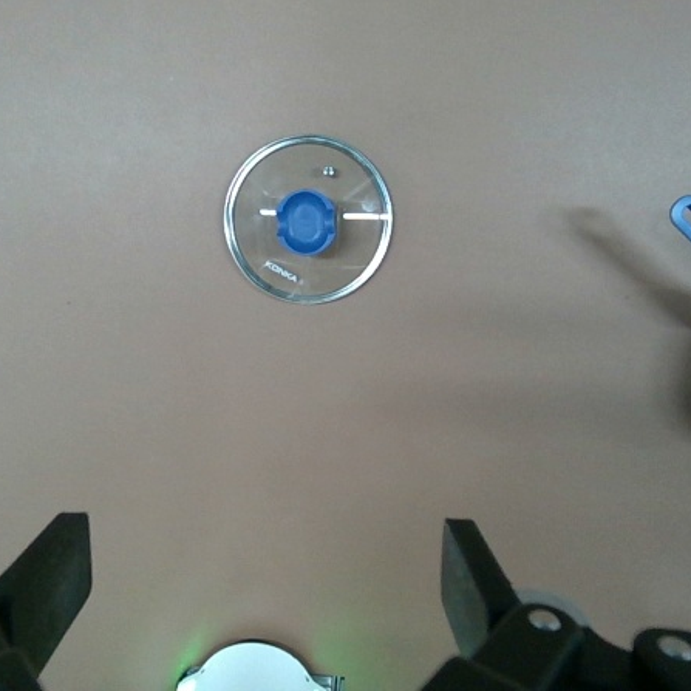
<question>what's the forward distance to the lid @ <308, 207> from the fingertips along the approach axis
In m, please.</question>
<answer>0.418 meters</answer>
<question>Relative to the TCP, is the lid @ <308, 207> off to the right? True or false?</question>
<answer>true</answer>
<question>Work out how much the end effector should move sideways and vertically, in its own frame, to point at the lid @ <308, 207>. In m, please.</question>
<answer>right 0.013 meters and up 0.139 meters</answer>
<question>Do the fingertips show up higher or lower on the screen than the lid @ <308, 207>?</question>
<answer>lower</answer>
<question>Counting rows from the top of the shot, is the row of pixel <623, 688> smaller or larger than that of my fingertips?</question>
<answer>larger</answer>
